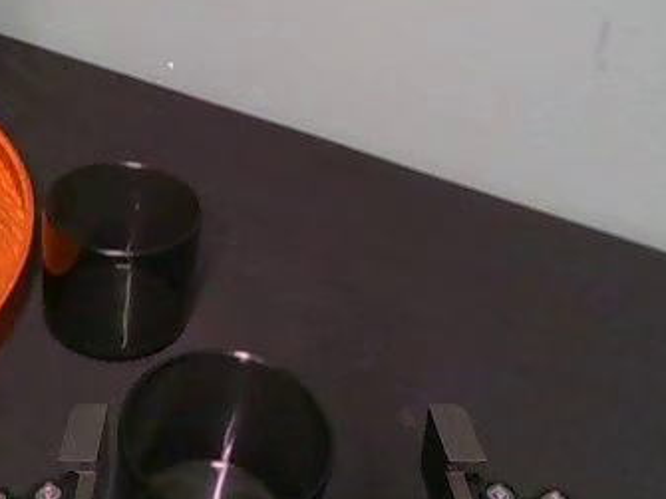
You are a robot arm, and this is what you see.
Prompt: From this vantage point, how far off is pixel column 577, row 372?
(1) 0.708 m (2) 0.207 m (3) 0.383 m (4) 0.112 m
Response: 3

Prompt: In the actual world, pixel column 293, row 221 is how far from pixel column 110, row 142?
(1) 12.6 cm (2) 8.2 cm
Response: 1

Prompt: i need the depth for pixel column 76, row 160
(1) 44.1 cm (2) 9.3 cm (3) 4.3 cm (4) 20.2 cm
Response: 1

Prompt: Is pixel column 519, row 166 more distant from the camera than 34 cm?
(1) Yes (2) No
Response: 1

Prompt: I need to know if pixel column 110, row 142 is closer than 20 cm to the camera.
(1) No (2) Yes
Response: 1

